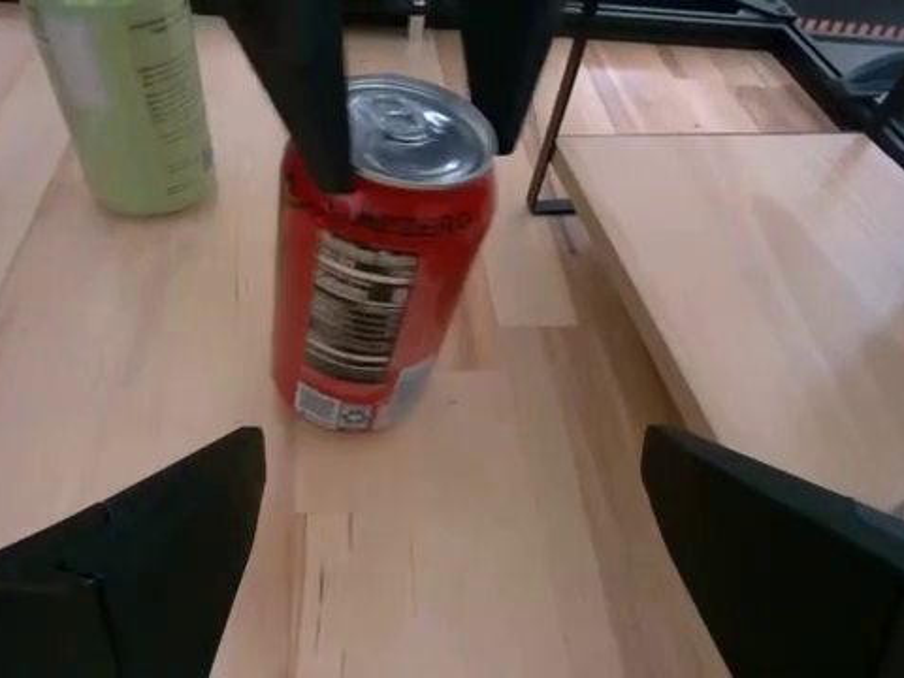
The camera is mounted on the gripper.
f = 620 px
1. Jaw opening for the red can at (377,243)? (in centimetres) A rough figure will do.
around 6 centimetres
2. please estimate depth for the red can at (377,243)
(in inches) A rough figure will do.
around 7 inches
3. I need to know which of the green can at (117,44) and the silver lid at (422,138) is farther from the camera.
the green can
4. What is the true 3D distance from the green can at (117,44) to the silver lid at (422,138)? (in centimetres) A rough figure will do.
around 16 centimetres
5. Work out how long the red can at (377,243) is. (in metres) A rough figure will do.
around 0.12 metres
